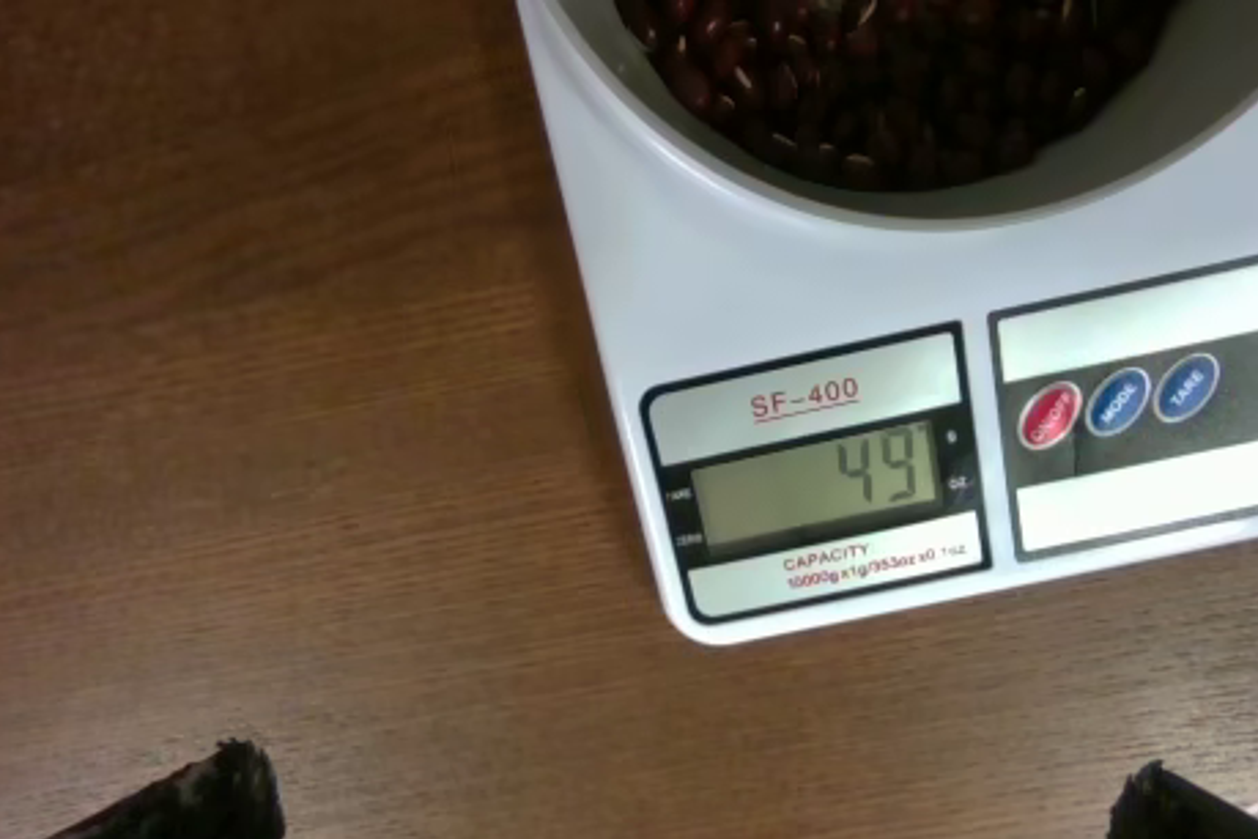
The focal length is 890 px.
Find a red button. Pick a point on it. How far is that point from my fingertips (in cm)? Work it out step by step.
Where the fingertips would meet: at (703, 811), depth ~ 9.5 cm
Red button: at (1053, 409), depth ~ 18.8 cm
Ahead = object depth - fingertip depth = 18.8 - 9.5 = 9.3 cm
Right of the fingertips ~ 7.3 cm
Down from the fingertips ~ -5.2 cm
Distance = sqrt(ahead**2 + right**2 + down**2) = sqrt(9.3**2 + 7.3**2 + (-5.2)**2) = 12.9 cm
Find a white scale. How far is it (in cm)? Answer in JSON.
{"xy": [944, 415], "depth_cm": 18.9}
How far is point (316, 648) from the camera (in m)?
0.223
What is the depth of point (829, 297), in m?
0.181
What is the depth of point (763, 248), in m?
0.178
